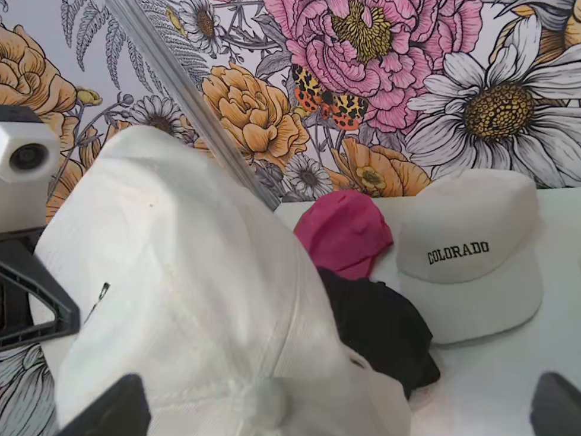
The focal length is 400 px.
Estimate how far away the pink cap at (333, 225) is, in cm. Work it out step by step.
Actual size ≈ 13.6 cm
Opposite edges: (310, 208), (377, 257)
Size in the image = sqrt((377 - 310)^2 + (257 - 208)^2) = 83 px
Depth = focal length * actual size / size in the image = 400 * 13.6 / 83 = 65.5 cm
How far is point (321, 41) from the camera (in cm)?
65.2
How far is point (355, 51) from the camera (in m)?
0.632
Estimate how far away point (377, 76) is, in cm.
64.2
